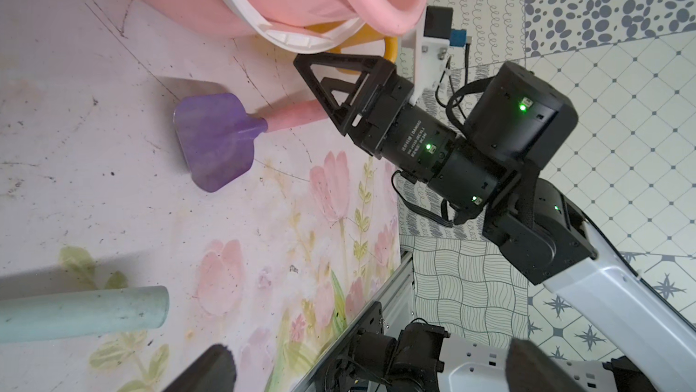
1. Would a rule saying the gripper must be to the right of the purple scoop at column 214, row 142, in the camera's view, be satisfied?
yes
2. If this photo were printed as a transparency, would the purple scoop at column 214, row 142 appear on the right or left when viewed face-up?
left
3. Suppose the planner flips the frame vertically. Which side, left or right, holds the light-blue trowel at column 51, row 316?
left
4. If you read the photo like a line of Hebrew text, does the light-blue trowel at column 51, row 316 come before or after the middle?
after
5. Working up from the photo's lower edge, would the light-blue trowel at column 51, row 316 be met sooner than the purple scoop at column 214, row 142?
yes
